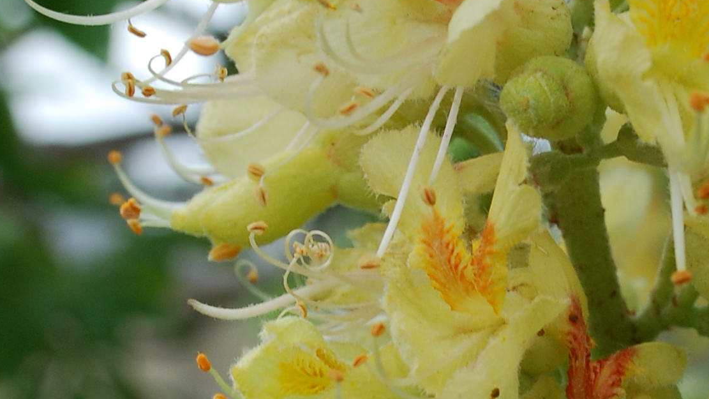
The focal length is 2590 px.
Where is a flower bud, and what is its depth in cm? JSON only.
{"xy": [276, 195], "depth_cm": 25.6}
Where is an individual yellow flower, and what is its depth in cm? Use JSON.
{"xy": [683, 22], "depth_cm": 23.7}
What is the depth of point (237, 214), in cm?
25.6
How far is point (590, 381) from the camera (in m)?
0.249
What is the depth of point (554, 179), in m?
0.248
